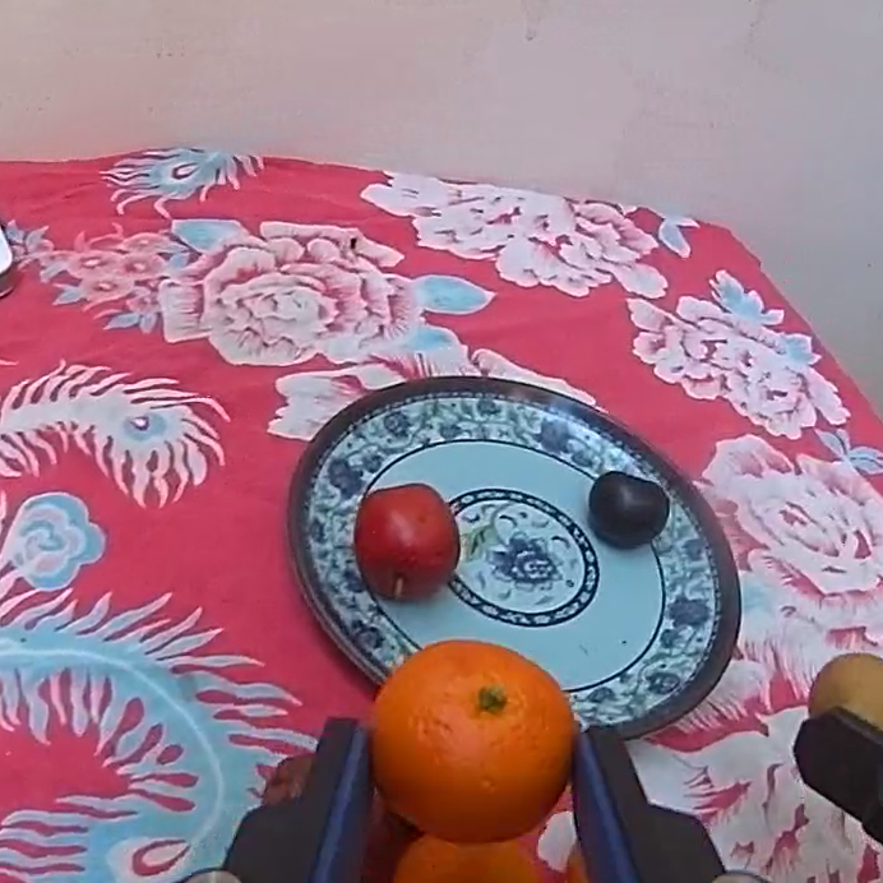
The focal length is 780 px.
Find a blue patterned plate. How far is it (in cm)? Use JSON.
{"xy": [636, 629], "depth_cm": 24.3}
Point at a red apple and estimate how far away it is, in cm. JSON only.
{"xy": [408, 542], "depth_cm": 21.3}
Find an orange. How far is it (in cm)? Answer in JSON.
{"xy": [472, 733], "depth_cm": 11.2}
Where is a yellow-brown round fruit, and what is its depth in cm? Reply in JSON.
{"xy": [863, 687], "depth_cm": 14.5}
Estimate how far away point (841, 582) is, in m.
0.29
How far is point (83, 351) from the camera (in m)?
0.26
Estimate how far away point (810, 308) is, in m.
0.58
